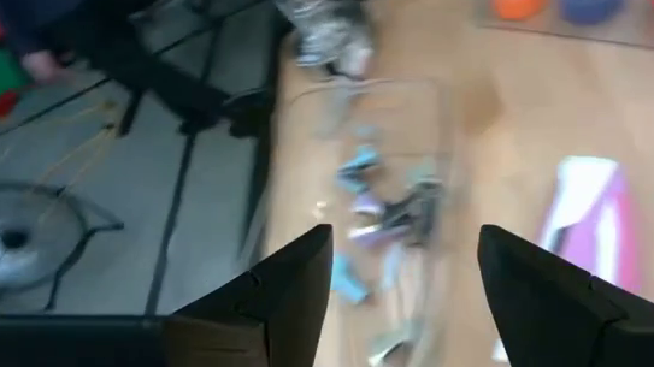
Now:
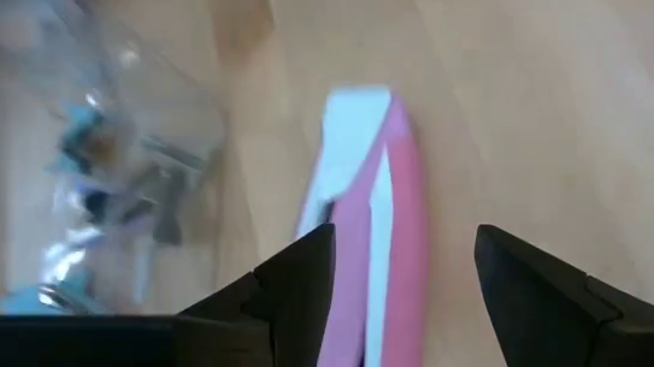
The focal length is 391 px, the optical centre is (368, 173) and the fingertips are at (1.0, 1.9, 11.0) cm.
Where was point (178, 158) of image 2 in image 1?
[434, 190]
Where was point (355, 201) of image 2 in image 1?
[584, 230]
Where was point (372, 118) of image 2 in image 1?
[598, 180]
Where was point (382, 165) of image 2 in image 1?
[604, 209]
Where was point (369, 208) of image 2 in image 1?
[593, 236]
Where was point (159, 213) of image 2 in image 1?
[417, 224]
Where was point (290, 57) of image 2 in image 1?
[520, 136]
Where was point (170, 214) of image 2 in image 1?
[423, 226]
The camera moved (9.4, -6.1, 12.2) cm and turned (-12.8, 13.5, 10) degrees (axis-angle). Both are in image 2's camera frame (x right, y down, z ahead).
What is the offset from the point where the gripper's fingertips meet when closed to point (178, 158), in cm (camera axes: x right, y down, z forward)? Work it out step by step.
In image 1: (434, 190)
Lens distortion: small
Corrected for the turn = (434, 190) rotated by (12.8, -13.5, -10) degrees = (336, 98)
Shift in x = 336 - 178 = 158 px
Pixels from centre = 336 - 368 = -32 px
Depth = (focal length * move right - pixels from centre * move ahead) / shift = (391 * 9.4 - (-32) * 12.2) / 158 = (3675.4 - (-390.4)) / 158 = 4065.8 / 158 = 25.7 cm
Right of the camera = (x - centre x) * depth / focal length = (178 - 368) * 25.7 / 391 = -12.5 cm
Down from the camera = (y - centre y) * depth / focal length = (158 - 173) * 25.7 / 391 = -1.0 cm
Offset = (right, down, depth) - fingertips = (-12.5, -1.0, 25.7) - (1.0, 1.9, 11.0) = (-13.5, -2.9, 14.7) cm
Between the fingers? no
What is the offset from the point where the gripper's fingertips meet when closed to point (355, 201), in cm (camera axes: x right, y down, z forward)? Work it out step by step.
In image 1: (584, 230)
Lens distortion: small
Corrected for the turn = (584, 230) rotated by (12.8, -13.5, -10) degrees = (475, 114)
Shift in x = 475 - 355 = 120 px
Pixels from centre = 475 - 368 = 107 px
Depth = (focal length * move right - pixels from centre * move ahead) / shift = (391 * 9.4 - 107 * 12.2) / 120 = (3675.4 - 1305.4) / 120 = 2370 / 120 = 19.8 cm
Right of the camera = (x - centre x) * depth / focal length = (355 - 368) * 19.8 / 391 = -0.7 cm
Down from the camera = (y - centre y) * depth / focal length = (201 - 173) * 19.8 / 391 = 1.4 cm
Offset = (right, down, depth) - fingertips = (-0.7, 1.4, 19.8) - (1.0, 1.9, 11.0) = (-1.7, -0.5, 8.8) cm
Between the fingers? no
